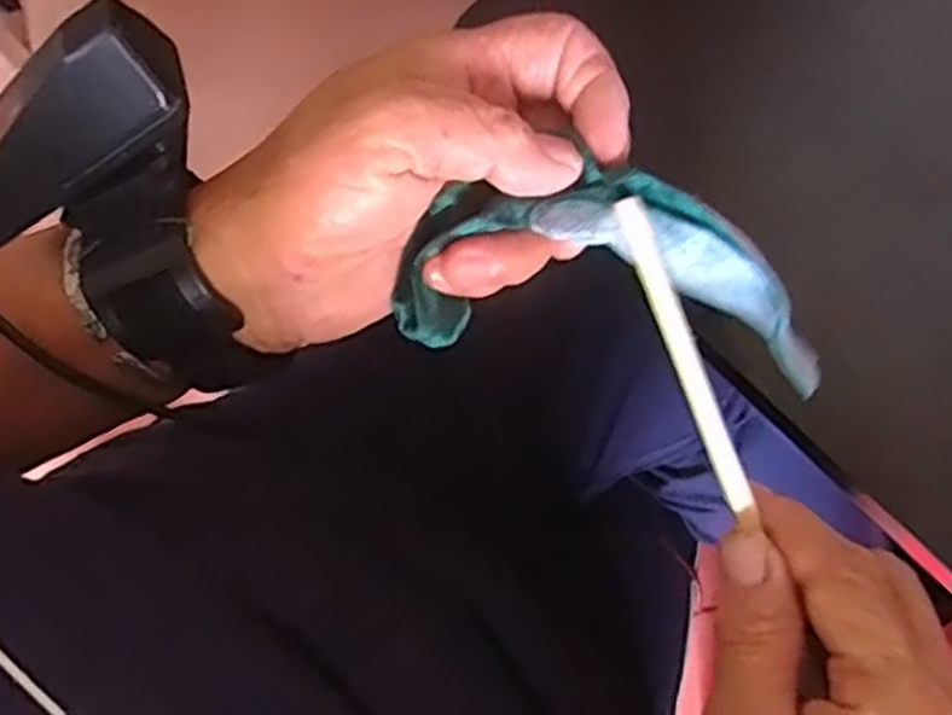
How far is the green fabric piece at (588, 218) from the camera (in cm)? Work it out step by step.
Edges: (392, 303), (818, 362)
Actual size ≈ 12.8 cm
Size in the image = sqrt((818 - 392)^2 + (362 - 303)^2) = 430 px
Focal length ≈ 890 px
Distance = focal length * actual size / size in the image = 890 * 12.8 / 430 = 26.5 cm
